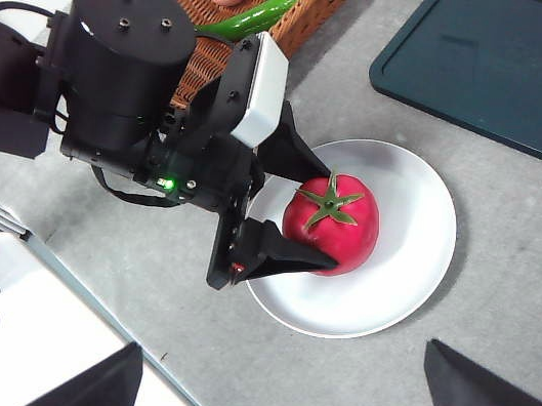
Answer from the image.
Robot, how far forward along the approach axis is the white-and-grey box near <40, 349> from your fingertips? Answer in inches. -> 11.6 inches
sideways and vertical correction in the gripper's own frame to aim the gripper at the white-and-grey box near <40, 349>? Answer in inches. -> left 9.7 inches and down 7.7 inches
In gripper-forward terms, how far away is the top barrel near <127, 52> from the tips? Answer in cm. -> 12.3 centimeters
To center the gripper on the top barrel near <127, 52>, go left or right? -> left
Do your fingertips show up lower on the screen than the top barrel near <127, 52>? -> yes
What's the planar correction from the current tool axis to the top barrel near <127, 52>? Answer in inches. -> left 2.8 inches and up 3.0 inches
